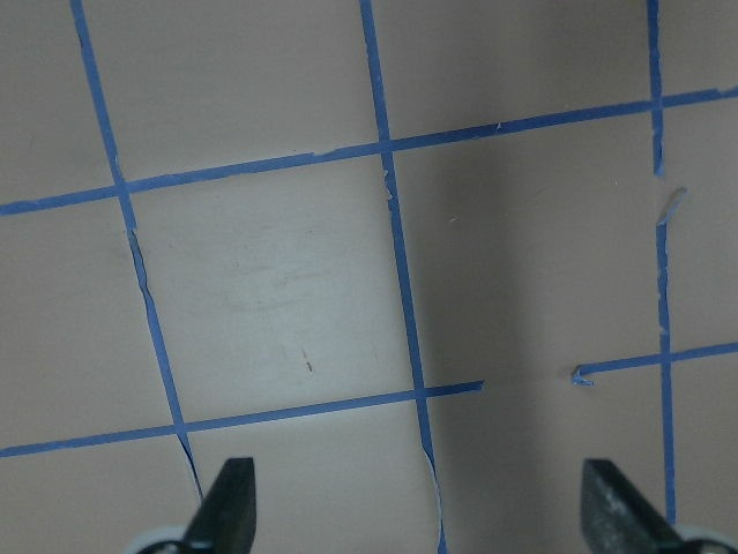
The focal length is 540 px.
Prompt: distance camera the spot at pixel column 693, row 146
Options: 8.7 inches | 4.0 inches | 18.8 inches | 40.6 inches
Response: 18.8 inches

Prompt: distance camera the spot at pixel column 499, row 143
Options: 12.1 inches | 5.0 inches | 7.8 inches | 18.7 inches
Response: 18.7 inches

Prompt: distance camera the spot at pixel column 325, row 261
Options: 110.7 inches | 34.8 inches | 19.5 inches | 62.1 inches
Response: 19.5 inches

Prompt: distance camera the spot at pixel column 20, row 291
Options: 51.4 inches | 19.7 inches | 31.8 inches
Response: 19.7 inches

